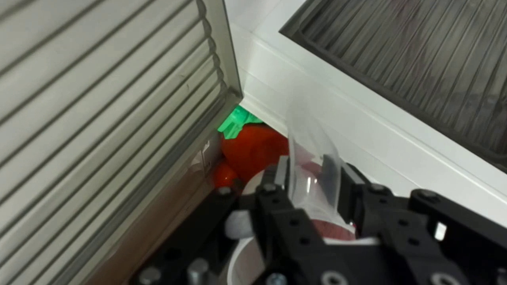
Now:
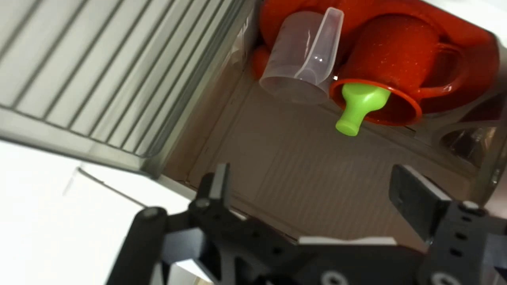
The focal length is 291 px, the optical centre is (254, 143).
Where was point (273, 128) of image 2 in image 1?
hidden
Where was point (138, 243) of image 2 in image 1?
on the gripper
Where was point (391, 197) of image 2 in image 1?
on the gripper
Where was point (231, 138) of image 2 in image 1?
hidden
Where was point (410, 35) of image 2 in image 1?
hidden
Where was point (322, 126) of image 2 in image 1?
hidden
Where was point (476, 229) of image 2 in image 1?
on the gripper
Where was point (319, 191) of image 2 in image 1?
out of view
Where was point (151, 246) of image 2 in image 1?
on the gripper
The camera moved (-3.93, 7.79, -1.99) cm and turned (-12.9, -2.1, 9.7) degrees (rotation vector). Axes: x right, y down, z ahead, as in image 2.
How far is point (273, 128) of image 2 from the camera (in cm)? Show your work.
In image 1: hidden, so can't triangulate
Depth: about 46.8 cm
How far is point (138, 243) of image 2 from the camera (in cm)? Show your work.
In image 1: it moves with the camera, so can't triangulate
Depth: about 9.2 cm
